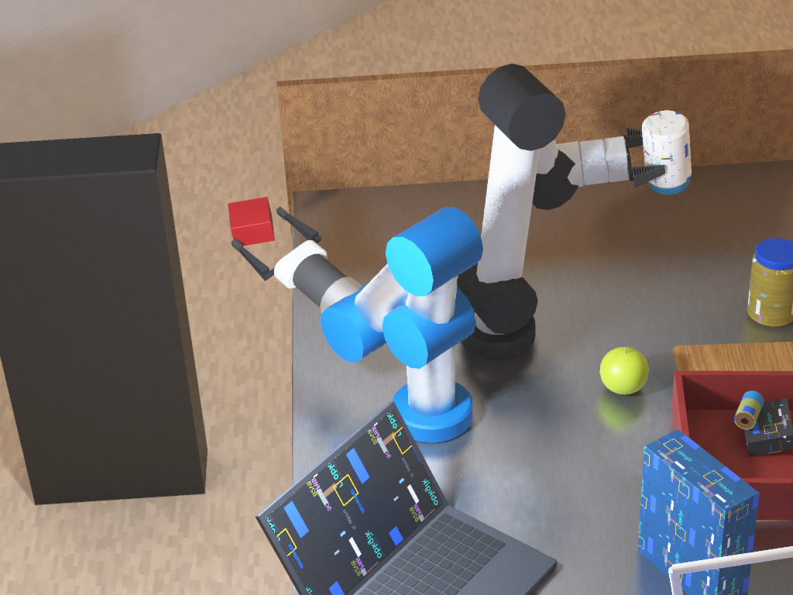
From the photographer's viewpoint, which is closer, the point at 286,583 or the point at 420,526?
the point at 420,526

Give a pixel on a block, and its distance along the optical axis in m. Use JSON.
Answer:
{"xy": [252, 221], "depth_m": 2.770}

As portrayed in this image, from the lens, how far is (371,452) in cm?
240.2

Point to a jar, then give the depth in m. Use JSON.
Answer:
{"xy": [667, 150], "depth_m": 2.704}

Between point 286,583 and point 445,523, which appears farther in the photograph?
point 286,583

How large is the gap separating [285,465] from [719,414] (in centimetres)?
123.9

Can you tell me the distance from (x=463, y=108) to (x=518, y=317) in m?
0.563

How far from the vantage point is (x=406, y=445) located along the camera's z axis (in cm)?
244.7

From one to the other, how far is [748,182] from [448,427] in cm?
94.5

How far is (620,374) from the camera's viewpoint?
8.690 feet

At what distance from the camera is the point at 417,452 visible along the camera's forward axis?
2.459 meters

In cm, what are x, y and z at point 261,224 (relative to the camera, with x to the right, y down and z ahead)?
(-22.7, -12.3, 276.7)

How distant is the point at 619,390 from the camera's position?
2.665 metres

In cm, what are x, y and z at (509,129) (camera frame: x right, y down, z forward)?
(17.3, -25.8, 252.9)

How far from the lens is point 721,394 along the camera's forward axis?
8.628 feet

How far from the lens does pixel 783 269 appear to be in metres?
2.747

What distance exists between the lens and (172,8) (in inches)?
187.38

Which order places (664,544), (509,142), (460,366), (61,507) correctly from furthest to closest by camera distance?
(61,507)
(460,366)
(509,142)
(664,544)

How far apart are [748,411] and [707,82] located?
0.844 metres
